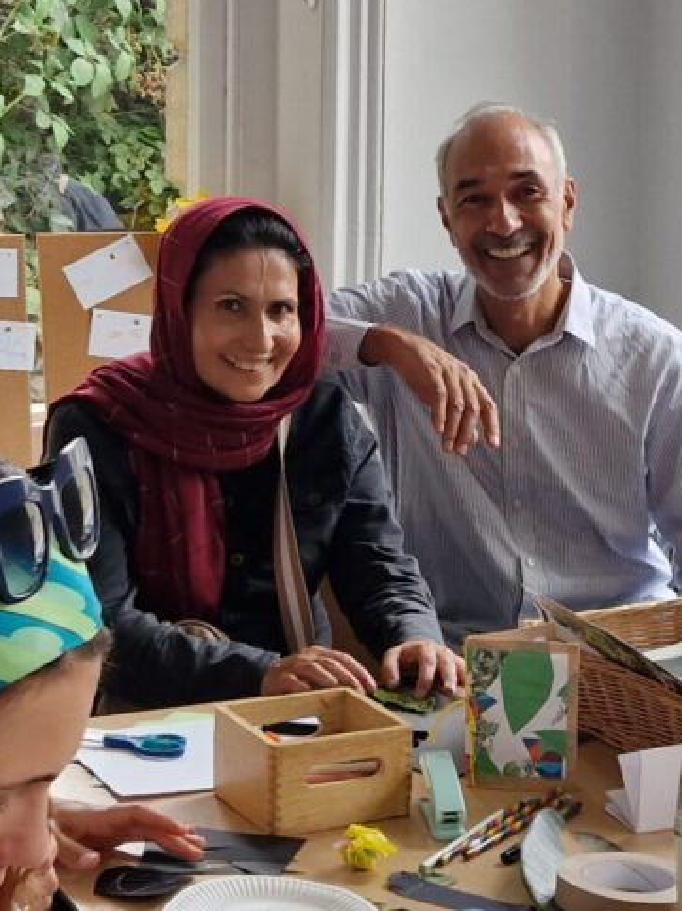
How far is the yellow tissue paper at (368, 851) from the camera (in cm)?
160.5
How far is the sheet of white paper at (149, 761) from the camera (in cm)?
182.6
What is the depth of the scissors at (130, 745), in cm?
189.6
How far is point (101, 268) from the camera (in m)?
3.170
